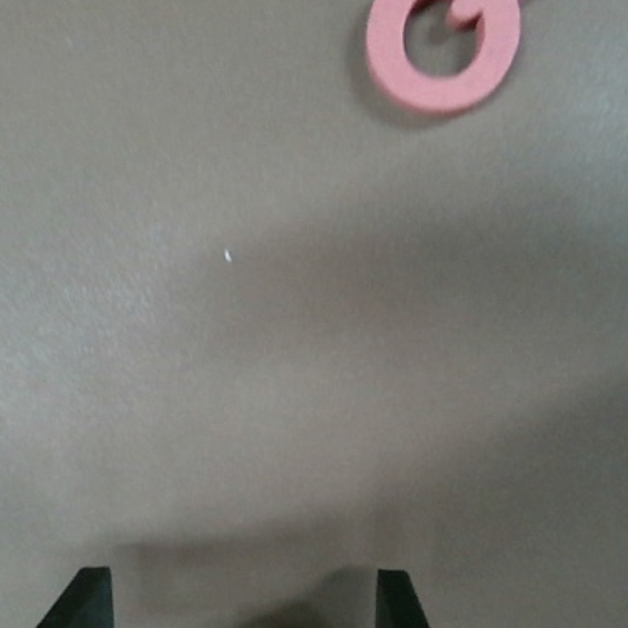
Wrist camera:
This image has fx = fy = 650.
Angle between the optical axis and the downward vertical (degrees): 2°
